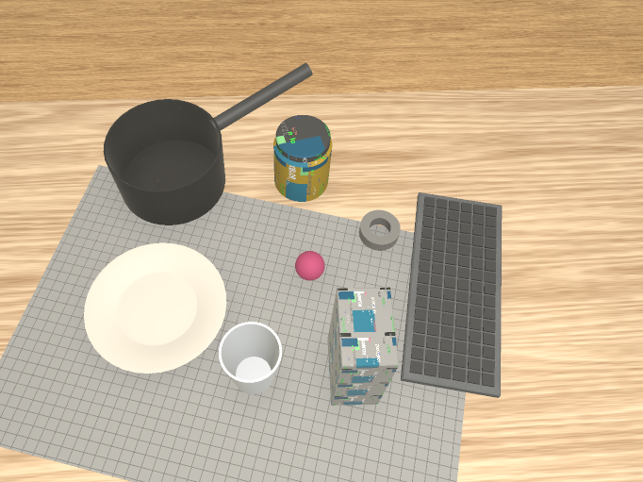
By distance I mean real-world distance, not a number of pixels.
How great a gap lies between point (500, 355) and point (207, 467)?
0.410m

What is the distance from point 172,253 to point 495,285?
469mm

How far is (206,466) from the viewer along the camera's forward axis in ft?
2.435

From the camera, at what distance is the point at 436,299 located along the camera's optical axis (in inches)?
33.54

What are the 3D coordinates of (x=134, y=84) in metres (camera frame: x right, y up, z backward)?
(-0.648, 0.542, -2.051)

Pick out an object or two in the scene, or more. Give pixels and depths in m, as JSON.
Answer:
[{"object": "plate", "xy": [155, 307], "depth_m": 0.835}, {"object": "pot", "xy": [177, 153], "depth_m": 0.967}, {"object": "ball", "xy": [309, 265], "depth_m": 0.840}]

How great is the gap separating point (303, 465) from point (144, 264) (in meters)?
0.356

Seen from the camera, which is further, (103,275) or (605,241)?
(605,241)

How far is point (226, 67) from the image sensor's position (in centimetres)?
211.2

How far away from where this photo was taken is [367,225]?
902mm

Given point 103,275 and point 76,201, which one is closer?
point 103,275

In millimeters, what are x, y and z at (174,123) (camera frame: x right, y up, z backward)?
(-233, 188, -946)

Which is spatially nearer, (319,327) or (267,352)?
(267,352)

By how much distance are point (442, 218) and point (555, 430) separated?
330 millimetres

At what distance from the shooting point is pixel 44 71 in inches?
81.06

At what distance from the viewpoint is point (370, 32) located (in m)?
2.236

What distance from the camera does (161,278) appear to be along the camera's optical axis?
85.8 centimetres

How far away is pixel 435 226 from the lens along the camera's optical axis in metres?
0.911
